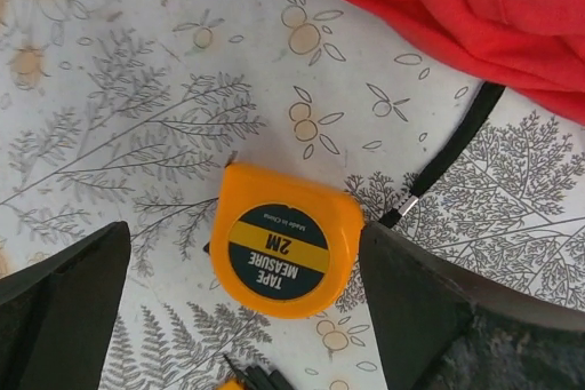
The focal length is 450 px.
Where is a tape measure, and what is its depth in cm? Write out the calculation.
Position in the image: (285, 236)
Endpoints: (214, 227), (352, 265)
Size in pixels = sqrt((352 - 214)^2 + (265 - 227)^2) = 143 px
Real size ≈ 5.7 cm
Distance from the camera = focal length * real size / size in pixels = 450 * 5.7 / 143 = 17.9 cm
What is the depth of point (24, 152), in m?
0.224
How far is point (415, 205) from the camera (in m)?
0.182
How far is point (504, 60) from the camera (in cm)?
15.3
